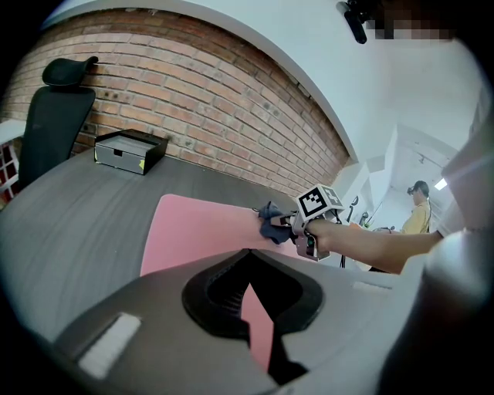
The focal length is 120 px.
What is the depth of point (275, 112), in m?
0.568
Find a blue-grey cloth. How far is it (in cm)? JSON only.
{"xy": [279, 234], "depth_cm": 31.9}
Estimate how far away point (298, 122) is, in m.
0.644
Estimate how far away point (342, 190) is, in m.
1.087
